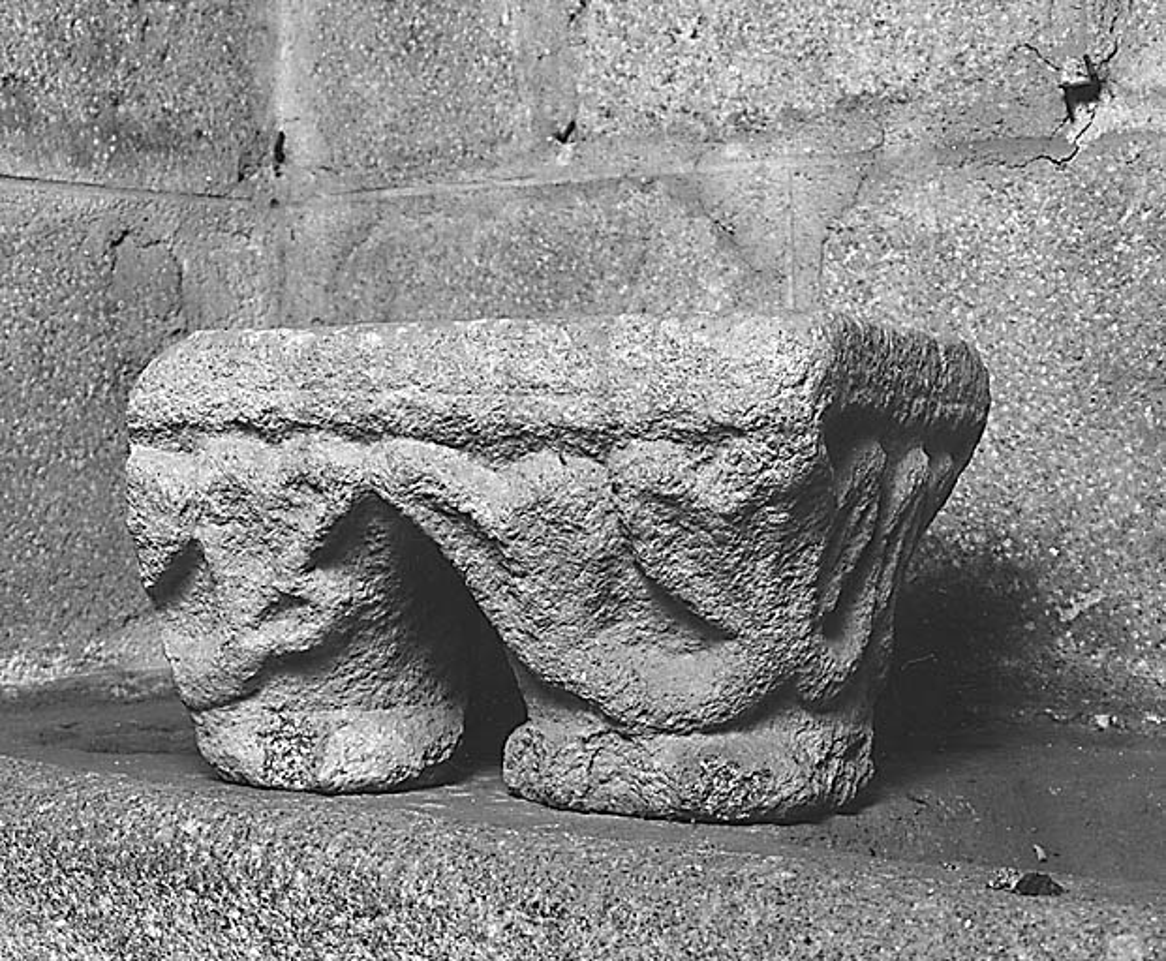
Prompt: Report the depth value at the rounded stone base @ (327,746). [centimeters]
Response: 158.4

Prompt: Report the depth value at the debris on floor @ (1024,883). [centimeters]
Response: 134.9

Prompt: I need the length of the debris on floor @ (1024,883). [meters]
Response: 0.033

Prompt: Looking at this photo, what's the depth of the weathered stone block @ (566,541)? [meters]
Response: 1.494

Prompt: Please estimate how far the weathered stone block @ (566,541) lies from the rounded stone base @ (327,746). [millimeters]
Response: 187

